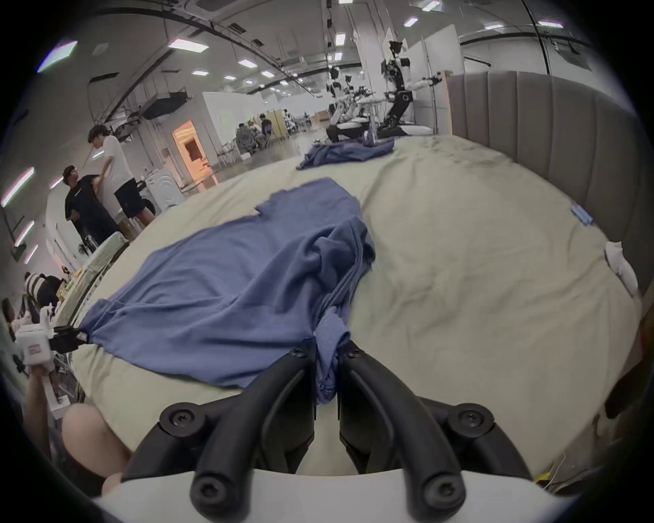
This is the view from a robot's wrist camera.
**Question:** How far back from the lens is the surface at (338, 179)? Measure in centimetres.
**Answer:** 48.7

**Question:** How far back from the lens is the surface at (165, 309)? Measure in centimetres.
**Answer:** 23.4

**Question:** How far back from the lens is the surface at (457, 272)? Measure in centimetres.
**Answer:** 19.8

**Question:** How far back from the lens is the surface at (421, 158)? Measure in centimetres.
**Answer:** 50.6

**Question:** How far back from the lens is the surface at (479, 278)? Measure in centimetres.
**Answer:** 18.4

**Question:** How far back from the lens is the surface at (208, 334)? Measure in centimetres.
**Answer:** 17.3

